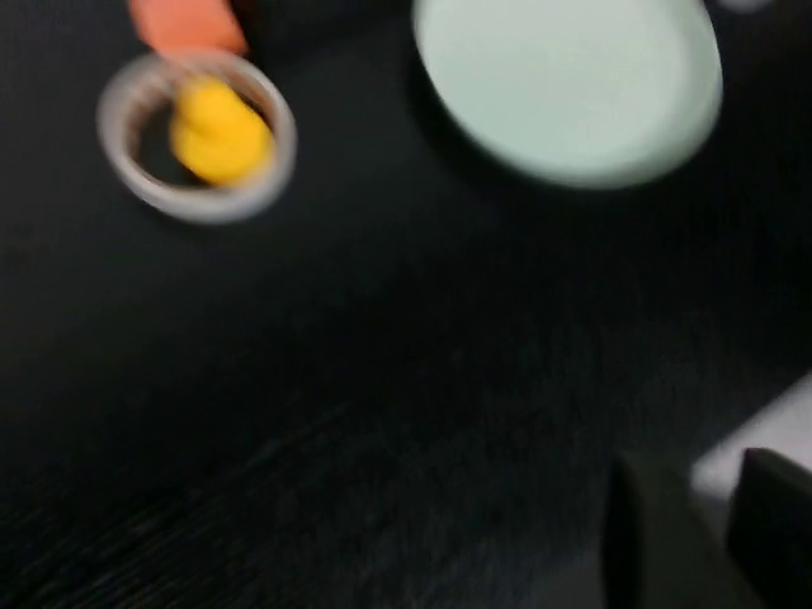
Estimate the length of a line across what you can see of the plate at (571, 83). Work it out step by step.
Physical size ≈ 18.6 cm
Edge pixels: (437, 95), (722, 95)
Apparent size = 722 − 437 = 285 px
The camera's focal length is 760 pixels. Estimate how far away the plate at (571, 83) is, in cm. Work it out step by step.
Distance = focal length × physical size ÷ apparent size = 760 × 18.6 ÷ 285 = 49.6 cm
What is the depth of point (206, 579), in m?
0.358
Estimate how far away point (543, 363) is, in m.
0.421
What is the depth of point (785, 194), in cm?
47.6
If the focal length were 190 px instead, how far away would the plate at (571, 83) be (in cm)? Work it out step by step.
Distance = focal length × physical size ÷ apparent size = 190 × 18.6 ÷ 285 = 12.4 cm
